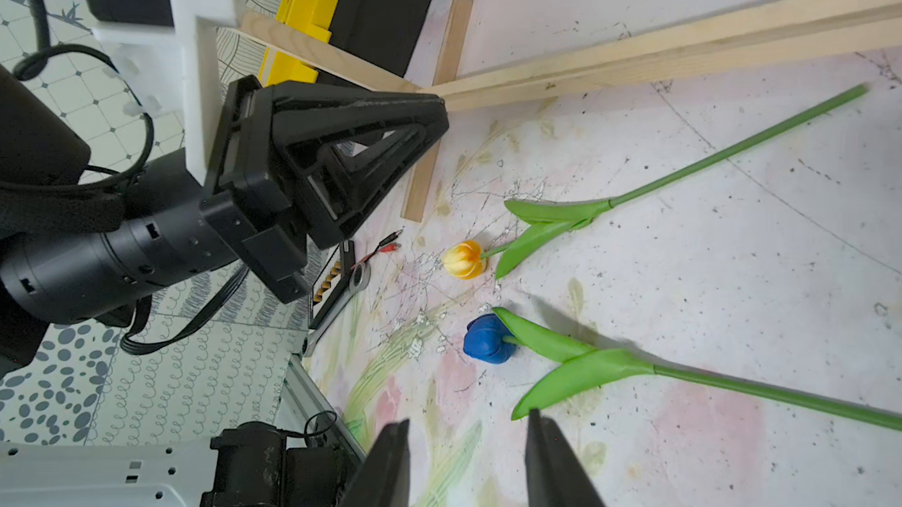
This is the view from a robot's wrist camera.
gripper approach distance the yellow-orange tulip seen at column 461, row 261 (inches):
10
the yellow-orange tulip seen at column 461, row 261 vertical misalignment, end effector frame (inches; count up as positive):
-5
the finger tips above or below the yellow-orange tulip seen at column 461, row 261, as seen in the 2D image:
below
